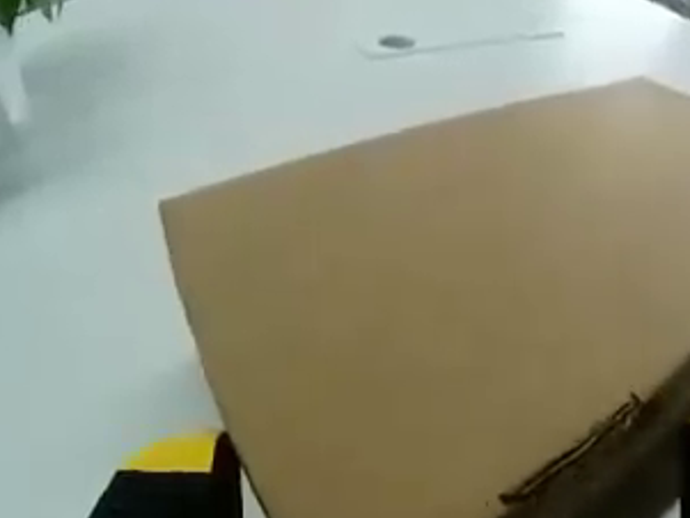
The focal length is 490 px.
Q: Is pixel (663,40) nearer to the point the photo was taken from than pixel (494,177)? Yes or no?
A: no
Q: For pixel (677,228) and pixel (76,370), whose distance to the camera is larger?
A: pixel (76,370)
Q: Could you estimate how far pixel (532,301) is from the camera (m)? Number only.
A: 0.120
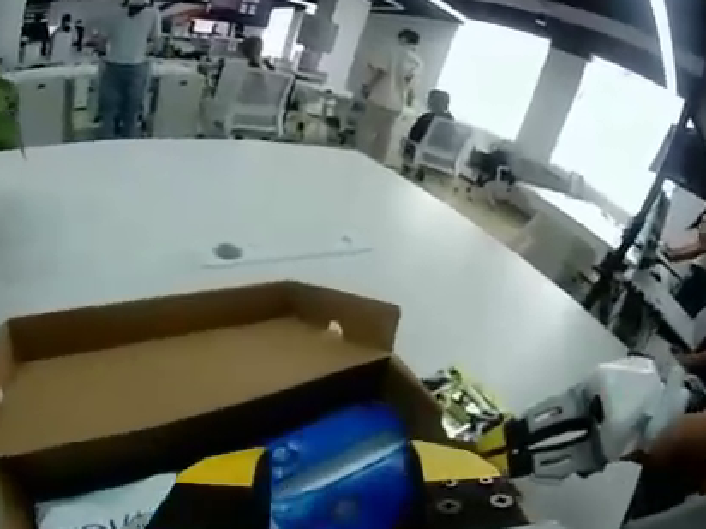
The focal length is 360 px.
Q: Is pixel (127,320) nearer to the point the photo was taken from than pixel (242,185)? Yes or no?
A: yes
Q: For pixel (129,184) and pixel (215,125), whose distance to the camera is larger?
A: pixel (215,125)
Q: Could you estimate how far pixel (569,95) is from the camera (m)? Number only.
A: 4.015
